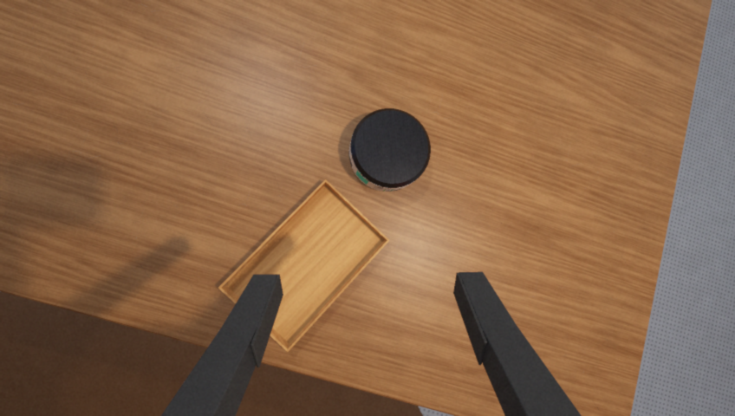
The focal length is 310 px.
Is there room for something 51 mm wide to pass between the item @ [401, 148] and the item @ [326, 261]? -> Nope.
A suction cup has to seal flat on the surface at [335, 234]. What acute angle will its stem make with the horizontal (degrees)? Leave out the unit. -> 90
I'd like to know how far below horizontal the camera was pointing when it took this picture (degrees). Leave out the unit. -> 81
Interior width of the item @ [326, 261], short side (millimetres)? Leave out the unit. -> 89
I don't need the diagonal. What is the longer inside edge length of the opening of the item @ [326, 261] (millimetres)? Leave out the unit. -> 147
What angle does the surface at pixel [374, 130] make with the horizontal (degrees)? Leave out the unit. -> 0
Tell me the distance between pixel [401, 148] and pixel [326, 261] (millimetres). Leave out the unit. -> 143
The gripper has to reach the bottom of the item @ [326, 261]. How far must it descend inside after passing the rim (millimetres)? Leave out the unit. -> 15
